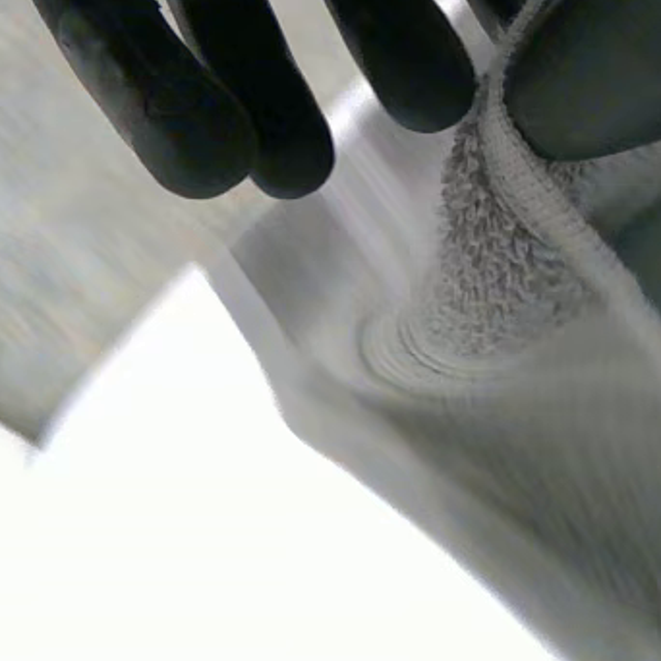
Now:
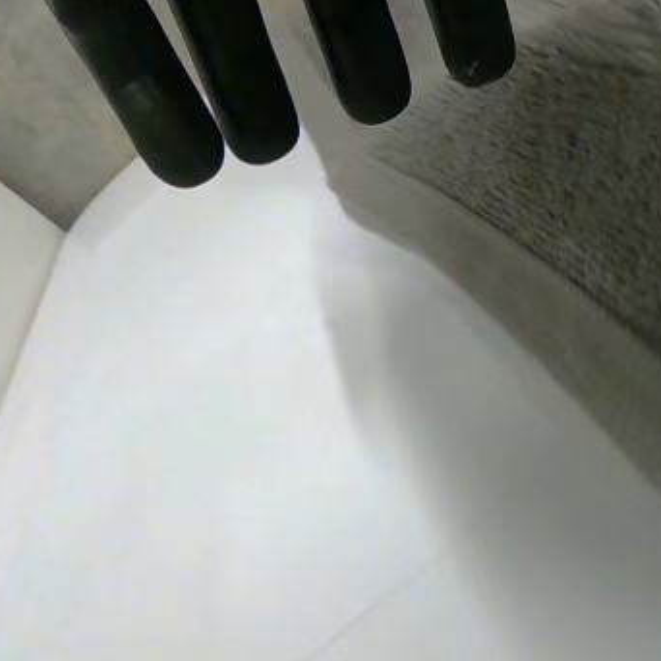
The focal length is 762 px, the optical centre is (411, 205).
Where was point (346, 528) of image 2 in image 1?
out of view
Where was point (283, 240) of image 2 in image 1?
[272, 494]
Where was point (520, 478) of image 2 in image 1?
out of view
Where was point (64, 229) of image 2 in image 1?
[33, 442]
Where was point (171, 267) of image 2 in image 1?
[155, 512]
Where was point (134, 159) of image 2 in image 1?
[103, 361]
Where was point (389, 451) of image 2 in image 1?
out of view
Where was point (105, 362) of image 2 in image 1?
[94, 631]
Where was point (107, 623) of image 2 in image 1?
out of view
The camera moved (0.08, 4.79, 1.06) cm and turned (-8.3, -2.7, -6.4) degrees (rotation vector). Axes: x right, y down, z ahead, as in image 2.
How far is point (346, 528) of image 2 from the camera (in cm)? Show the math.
Match in image 1: out of view, so can't triangulate
Depth ≈ 16.1 cm
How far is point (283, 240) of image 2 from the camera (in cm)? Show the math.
Match in image 1: (272, 494)
Lens distortion: small
Corrected for the turn = (272, 494) rotated by (8.3, 2.7, 6.4) degrees = (290, 358)
Parallax in y = 358 − 240 = 118 px
Pixels from centre = 358 − 205 = 153 px
Depth = (focal length × move down − pixels from centre × move ahead) / parallax = (762 × 4.79 − 153 × 1.06) / 118 = (3649.98 − 162.18) / 118 = 3487.8 / 118 = 29.6 cm
